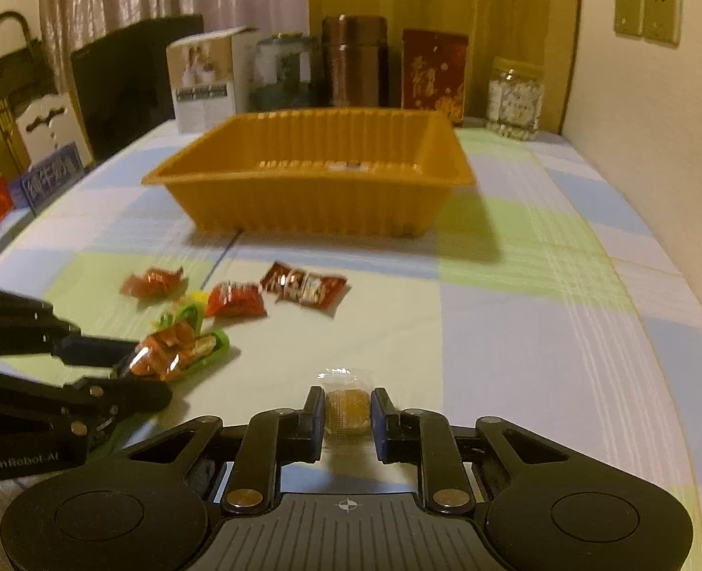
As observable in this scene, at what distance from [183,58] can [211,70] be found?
0.064 metres

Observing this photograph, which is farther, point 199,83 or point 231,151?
point 199,83

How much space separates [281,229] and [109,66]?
33.46 inches

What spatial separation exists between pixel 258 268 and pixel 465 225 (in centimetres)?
18.2

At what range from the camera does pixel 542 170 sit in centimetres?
42.3

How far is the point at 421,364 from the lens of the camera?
19.1cm

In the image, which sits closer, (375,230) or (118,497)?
(118,497)

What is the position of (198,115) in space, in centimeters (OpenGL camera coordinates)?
(-27.1, 30.9, -54.0)

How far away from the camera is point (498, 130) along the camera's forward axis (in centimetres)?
52.6

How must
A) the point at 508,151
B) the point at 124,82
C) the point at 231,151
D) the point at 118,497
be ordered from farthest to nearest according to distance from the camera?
1. the point at 124,82
2. the point at 508,151
3. the point at 231,151
4. the point at 118,497

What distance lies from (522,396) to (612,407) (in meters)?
0.064

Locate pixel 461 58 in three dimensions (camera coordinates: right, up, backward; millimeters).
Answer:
(175, 365, -459)

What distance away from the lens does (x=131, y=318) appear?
0.222m

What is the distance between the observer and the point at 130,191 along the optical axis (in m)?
0.393

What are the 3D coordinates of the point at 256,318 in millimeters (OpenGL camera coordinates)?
(-61, -20, -221)

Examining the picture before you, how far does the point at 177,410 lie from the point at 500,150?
0.517 meters

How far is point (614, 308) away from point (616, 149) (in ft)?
1.128

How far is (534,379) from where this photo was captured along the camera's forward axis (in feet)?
0.587

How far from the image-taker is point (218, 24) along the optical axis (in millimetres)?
1160

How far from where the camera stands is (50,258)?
28.8 centimetres

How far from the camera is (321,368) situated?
0.191m

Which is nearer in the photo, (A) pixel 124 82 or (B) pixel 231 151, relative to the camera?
(B) pixel 231 151

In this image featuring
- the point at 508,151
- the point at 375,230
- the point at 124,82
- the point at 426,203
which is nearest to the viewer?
the point at 426,203
